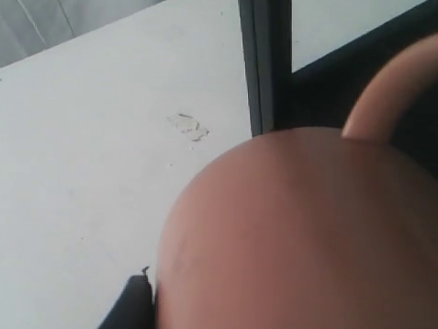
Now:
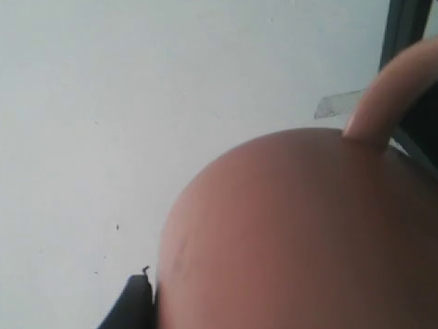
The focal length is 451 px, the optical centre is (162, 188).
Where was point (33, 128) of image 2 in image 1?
out of view
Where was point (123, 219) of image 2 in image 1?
out of view
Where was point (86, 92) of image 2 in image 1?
out of view
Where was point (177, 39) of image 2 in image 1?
[77, 178]
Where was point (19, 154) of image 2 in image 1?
out of view
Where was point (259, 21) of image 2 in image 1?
[156, 166]
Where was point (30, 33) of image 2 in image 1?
out of view
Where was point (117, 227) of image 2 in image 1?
out of view
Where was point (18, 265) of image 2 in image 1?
out of view
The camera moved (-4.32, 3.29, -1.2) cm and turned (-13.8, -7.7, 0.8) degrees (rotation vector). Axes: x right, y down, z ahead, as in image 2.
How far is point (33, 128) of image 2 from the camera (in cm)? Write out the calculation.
Match in image 1: out of view, so can't triangulate
Depth: about 48.8 cm
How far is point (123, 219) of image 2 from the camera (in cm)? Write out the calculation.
Match in image 1: out of view, so can't triangulate
Depth: about 40.6 cm
